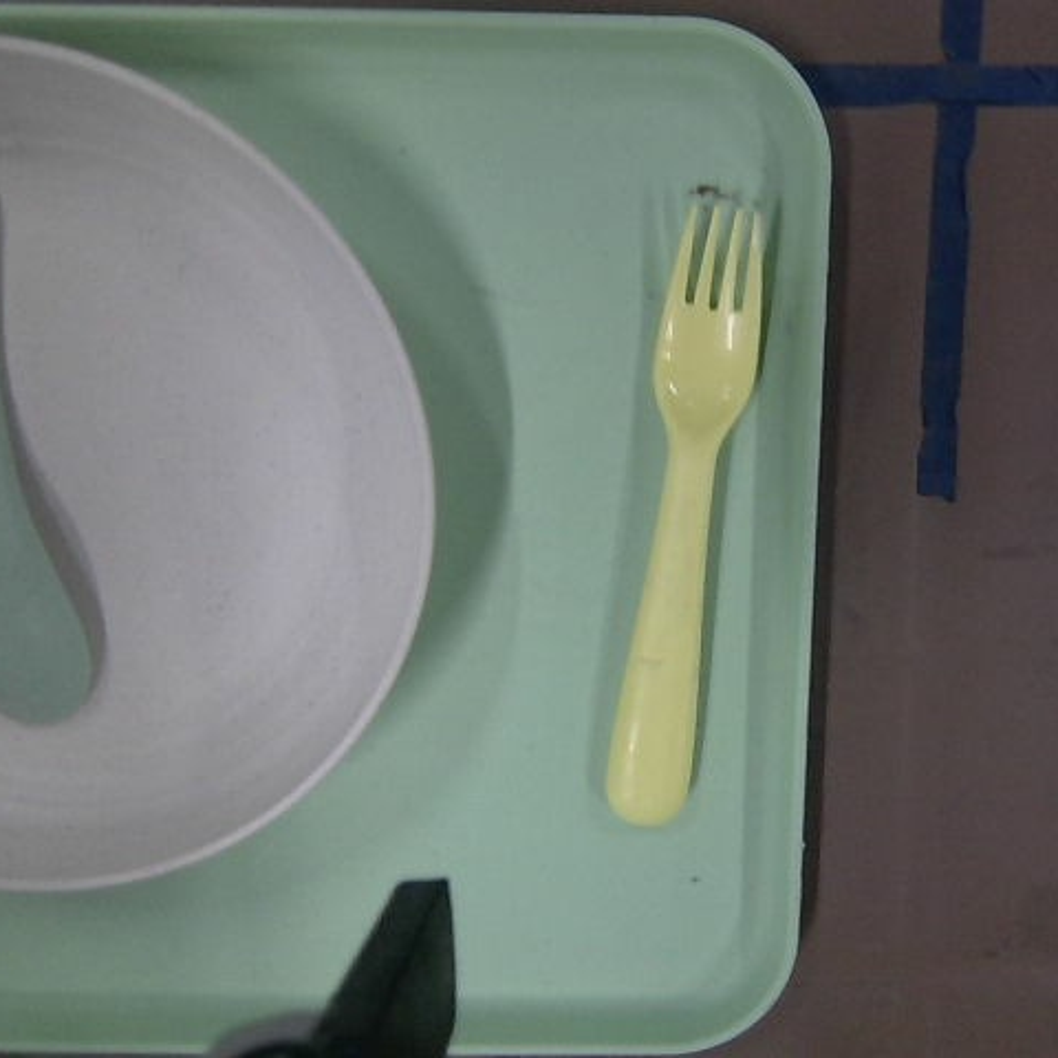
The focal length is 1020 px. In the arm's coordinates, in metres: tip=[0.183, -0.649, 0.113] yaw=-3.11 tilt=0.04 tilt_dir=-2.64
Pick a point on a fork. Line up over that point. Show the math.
Fork: at (710, 325)
Going straight down, the gripper lands at: (718, 714)
Error right in the picture: about 0.000 m
Error up in the picture: about 0.101 m
Picture right, in the arm's axes = (cos(yaw), sin(yaw)) = (cos(-3.11), sin(-3.11)) = (-1.000, -0.032)
Picture up, in the arm's axes = (-sin(yaw), cos(yaw)) = (0.032, -1.000)
Move = error right * picture right + error up * picture up = 0.000 * (-1.000, -0.032) + 0.101 * (0.032, -1.000) = (0.003, -0.101) m
Goal = tip + move = (0.183, -0.649) + (0.003, -0.101) = (0.186, -0.750) m
Length of the move = sqrt(0.003^2 + (-0.101)^2) = 0.101 m
Lined up to begin with (within 0.02 m)? 0.101 >= 0.02, so no
